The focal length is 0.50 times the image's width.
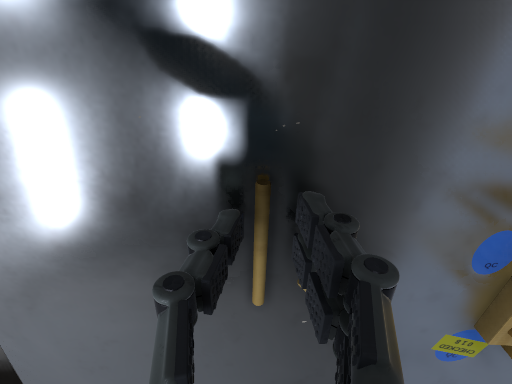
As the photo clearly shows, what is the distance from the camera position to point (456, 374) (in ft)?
0.847

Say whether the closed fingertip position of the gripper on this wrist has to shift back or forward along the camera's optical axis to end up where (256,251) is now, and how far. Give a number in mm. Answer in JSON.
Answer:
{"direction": "forward", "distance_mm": 27}

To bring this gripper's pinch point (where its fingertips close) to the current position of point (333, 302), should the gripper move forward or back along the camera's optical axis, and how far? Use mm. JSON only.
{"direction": "back", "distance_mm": 37}

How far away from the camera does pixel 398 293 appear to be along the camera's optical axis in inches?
7.98

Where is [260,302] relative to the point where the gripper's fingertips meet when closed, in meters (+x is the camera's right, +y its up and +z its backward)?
(-0.004, -0.058, -0.049)

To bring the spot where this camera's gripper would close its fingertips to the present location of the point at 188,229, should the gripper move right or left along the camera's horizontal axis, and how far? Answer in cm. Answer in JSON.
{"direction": "left", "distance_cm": 5.1}

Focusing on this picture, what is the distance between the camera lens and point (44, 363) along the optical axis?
0.241 meters

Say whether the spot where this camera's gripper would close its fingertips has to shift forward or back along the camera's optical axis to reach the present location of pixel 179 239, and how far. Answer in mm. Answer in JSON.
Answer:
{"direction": "forward", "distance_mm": 32}

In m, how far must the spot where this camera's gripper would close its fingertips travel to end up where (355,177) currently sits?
0.061

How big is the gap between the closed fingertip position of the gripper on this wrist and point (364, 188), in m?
0.065

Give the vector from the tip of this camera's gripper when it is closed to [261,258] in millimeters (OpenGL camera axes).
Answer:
(-3, -21, -29)

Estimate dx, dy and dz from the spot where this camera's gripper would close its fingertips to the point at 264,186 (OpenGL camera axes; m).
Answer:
(-0.002, 0.025, -0.004)

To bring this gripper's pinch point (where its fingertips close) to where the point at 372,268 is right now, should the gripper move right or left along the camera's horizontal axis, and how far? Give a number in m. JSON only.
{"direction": "right", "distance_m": 0.031}

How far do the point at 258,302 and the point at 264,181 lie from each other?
9.6cm

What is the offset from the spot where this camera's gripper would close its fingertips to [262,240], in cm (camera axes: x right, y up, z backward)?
(-0.3, -0.8, -2.2)

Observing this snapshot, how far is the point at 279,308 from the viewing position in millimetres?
209

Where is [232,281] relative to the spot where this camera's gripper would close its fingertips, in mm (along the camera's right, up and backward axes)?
(-24, -43, -51)

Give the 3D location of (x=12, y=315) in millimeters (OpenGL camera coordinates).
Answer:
(-193, -98, -210)
